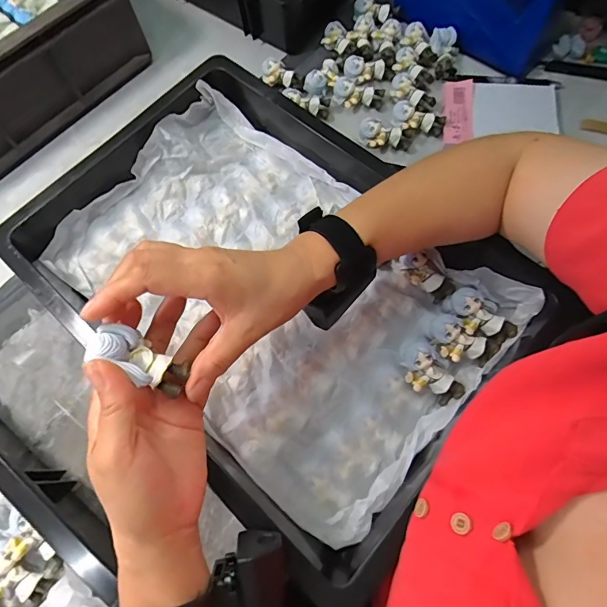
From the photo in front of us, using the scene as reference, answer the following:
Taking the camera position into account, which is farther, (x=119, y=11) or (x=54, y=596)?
(x=119, y=11)

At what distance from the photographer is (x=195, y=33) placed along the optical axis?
1.797 feet

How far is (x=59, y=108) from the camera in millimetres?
496

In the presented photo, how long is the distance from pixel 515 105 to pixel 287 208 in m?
0.288

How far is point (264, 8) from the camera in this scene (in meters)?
0.478

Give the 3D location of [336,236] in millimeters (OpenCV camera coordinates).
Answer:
(24, -49, 310)

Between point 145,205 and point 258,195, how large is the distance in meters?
0.122

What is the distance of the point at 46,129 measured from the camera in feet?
1.651

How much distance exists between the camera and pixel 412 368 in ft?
1.221

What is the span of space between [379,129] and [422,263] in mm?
170

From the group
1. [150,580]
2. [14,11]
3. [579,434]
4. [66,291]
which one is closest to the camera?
[579,434]

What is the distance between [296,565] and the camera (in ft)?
0.931

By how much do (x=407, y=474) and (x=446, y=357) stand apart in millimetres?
104

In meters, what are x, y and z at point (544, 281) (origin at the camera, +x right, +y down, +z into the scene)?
(0.189, -0.017, 0.331)

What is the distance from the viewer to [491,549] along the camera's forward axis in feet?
0.741

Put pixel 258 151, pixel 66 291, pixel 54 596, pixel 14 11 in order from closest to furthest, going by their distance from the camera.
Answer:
pixel 54 596
pixel 66 291
pixel 258 151
pixel 14 11

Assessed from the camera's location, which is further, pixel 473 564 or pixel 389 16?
pixel 389 16

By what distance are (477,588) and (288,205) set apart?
0.350 m

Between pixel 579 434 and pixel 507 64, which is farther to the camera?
pixel 507 64

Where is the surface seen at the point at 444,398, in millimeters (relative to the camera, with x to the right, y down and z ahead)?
(124, 83, 373)

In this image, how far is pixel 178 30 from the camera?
1.799 ft

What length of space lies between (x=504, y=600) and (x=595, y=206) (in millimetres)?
219

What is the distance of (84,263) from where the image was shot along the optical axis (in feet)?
1.408
